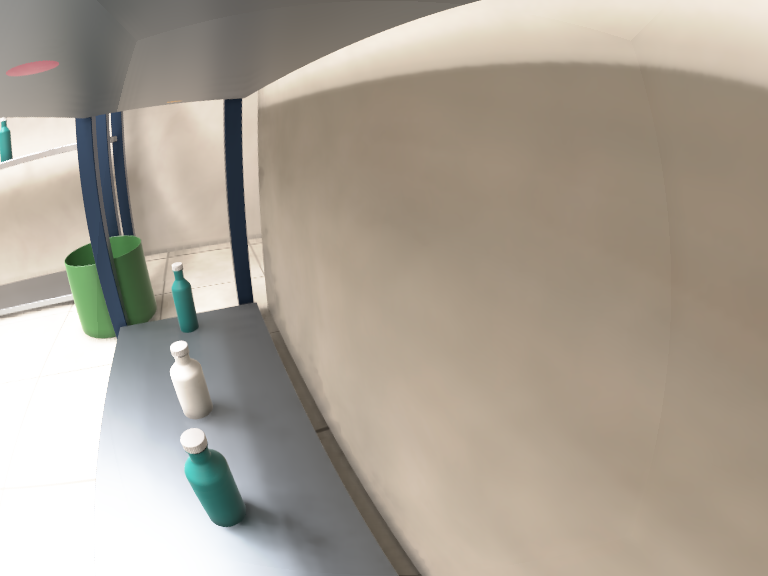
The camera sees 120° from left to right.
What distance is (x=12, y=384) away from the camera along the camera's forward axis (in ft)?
2.555

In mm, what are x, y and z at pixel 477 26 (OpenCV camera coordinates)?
(77, -215, 241)

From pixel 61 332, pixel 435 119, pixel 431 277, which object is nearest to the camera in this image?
pixel 435 119

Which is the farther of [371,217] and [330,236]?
[330,236]

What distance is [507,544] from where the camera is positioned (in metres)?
0.312

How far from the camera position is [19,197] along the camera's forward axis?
129.9 cm

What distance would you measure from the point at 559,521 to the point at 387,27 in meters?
0.451

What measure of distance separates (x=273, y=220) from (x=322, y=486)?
0.751 metres

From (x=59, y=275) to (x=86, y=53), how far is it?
6.486 feet

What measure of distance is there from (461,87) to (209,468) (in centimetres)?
61.5

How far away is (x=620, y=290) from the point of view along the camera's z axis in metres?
0.190

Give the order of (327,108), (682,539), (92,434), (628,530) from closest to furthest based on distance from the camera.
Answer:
(682,539) < (628,530) < (327,108) < (92,434)

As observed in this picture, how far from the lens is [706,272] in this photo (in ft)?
0.453

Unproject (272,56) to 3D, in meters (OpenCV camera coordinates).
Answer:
(-0.139, -0.289, 0.379)

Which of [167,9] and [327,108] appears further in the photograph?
[327,108]

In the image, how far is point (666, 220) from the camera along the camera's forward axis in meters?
0.155

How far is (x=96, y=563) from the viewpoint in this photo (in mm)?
388

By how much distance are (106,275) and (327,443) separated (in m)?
0.941

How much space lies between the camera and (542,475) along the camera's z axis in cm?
26.5

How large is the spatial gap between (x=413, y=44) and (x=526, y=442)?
39.7 centimetres

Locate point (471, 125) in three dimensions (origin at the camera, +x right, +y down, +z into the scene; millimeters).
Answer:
(73, -135, 278)

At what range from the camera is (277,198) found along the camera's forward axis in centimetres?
96.3

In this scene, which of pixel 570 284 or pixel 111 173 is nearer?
pixel 570 284
